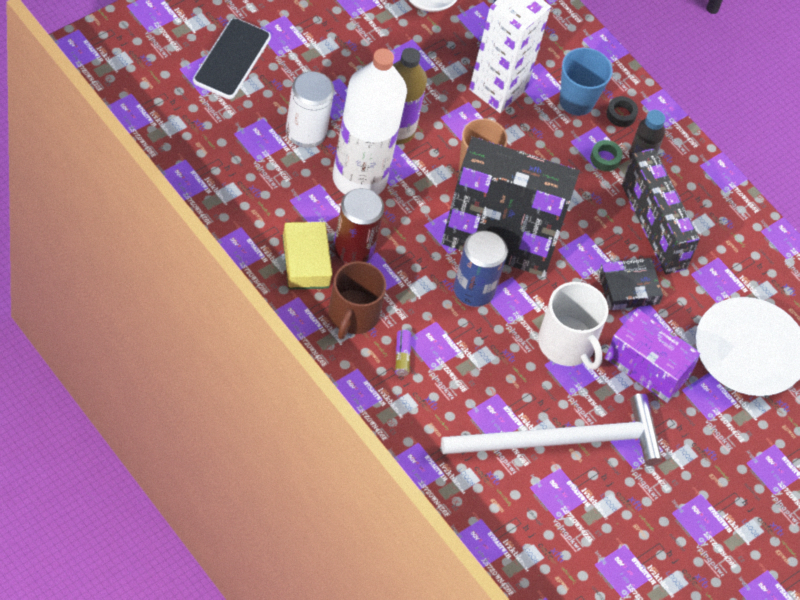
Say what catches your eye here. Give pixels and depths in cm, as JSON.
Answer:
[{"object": "box", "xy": [508, 50], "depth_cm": 382.4}]

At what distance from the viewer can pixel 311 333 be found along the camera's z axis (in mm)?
3679

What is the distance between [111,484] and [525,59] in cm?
117.0

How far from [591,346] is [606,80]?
49.2 centimetres

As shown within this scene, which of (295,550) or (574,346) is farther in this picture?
(295,550)

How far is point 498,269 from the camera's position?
3662mm

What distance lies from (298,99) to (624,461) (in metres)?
0.756

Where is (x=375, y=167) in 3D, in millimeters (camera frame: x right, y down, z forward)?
(-38, -206, 3754)

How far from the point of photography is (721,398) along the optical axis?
371.2 centimetres

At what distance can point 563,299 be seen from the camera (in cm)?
370.3

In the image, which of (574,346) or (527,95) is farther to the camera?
(527,95)

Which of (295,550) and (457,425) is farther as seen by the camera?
(295,550)

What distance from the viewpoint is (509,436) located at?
359.8cm

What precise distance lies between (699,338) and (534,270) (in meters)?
0.278

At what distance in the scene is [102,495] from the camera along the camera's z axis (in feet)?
14.481

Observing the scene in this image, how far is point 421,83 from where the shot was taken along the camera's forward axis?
3.778m

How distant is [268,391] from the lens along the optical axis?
3670 mm

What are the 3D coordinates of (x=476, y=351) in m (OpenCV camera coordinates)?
(0.117, 0.079, 3.700)
